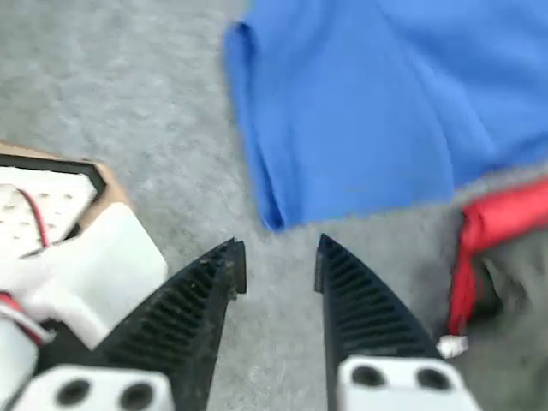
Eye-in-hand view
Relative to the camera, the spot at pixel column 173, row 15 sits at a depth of 6.7 inches.
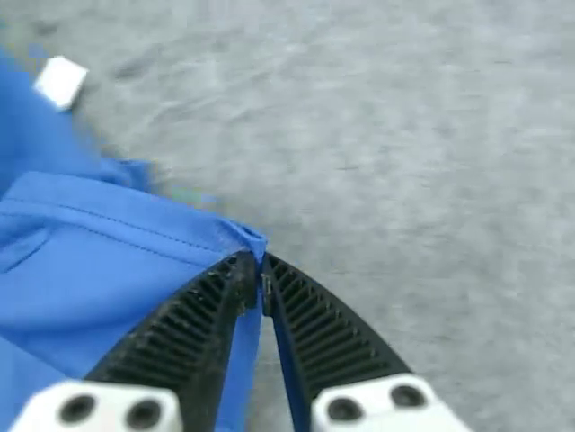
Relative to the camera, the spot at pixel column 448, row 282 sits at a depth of 8.9 inches.
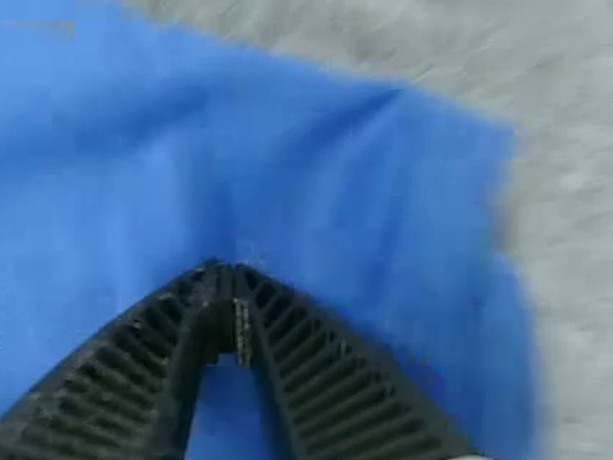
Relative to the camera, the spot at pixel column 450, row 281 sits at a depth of 6.7 inches.
